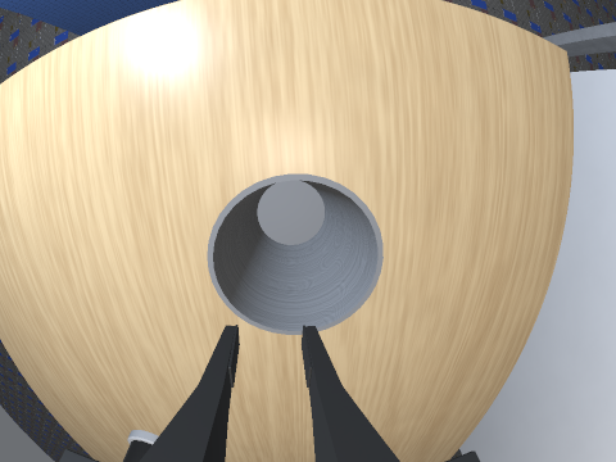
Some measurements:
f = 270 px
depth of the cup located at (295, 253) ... 0.22 metres
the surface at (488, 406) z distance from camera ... 0.38 metres
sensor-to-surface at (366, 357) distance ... 0.29 metres
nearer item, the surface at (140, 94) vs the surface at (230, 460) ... The surface at (140, 94)
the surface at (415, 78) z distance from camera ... 0.20 metres
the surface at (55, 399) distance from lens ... 0.31 metres
